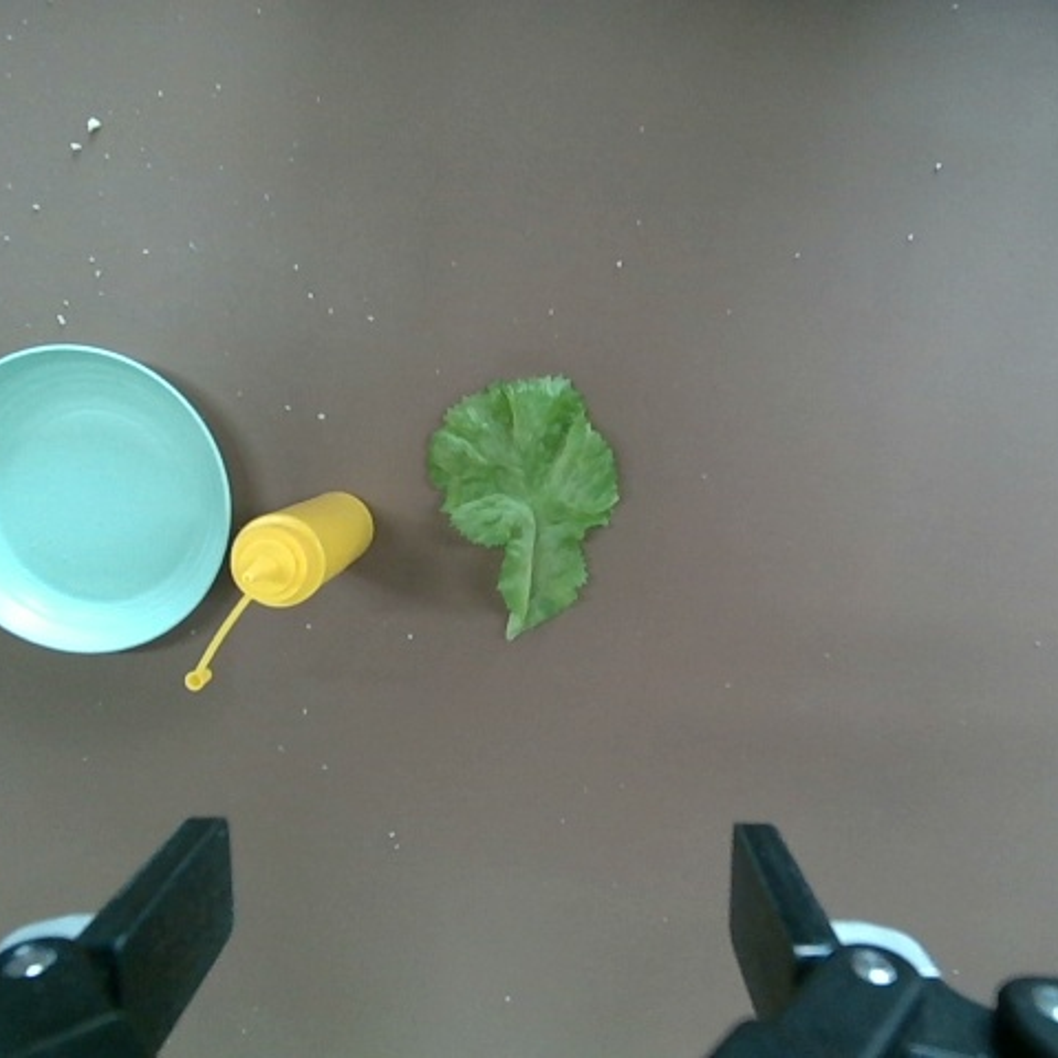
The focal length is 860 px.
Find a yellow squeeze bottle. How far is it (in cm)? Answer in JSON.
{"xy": [292, 549], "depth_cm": 41.8}
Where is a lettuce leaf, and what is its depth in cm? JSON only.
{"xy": [523, 468], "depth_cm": 55.4}
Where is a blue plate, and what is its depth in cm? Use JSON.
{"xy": [78, 494], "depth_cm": 56.2}
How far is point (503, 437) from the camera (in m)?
0.552
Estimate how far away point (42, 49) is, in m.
0.526
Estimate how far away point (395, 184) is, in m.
0.537
